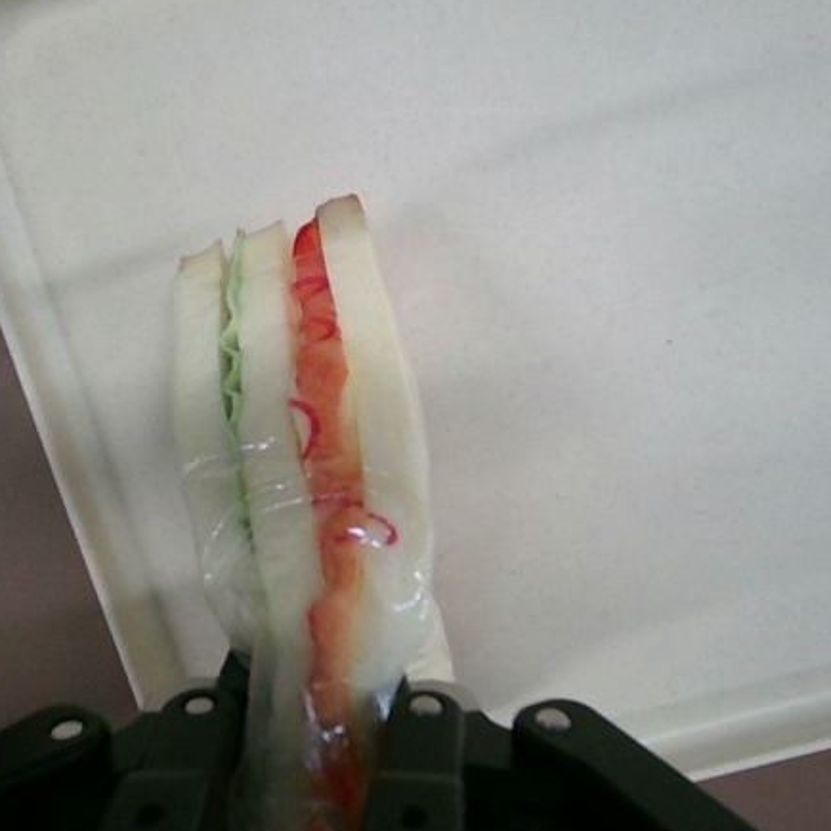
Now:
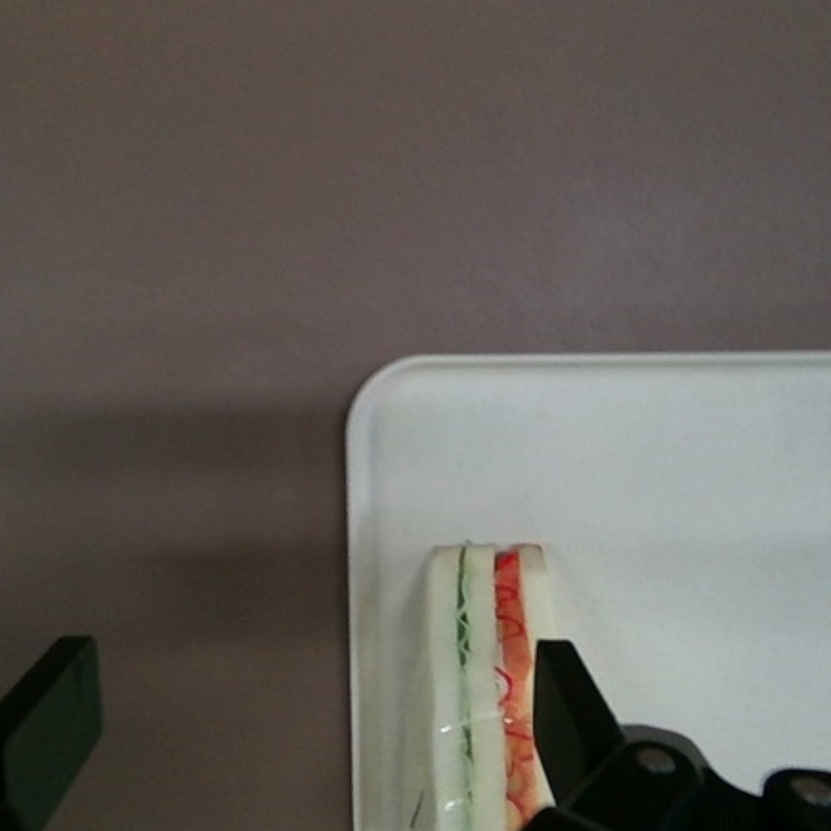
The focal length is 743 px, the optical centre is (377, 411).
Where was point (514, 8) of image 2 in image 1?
out of view
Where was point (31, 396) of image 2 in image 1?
out of view
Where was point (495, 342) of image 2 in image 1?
out of view
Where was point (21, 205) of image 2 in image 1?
out of view
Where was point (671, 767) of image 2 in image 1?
on the gripper
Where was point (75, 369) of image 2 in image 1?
out of view
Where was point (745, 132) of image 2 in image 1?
out of view
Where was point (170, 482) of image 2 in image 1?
out of view
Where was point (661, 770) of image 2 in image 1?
on the gripper
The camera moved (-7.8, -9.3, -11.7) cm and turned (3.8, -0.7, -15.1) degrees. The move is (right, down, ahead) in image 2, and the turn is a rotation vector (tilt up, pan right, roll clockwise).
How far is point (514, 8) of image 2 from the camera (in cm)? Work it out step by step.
Match in image 1: out of view, so can't triangulate
Depth: about 30.5 cm
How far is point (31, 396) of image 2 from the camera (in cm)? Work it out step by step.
Match in image 1: out of view, so can't triangulate
Depth: about 32.9 cm
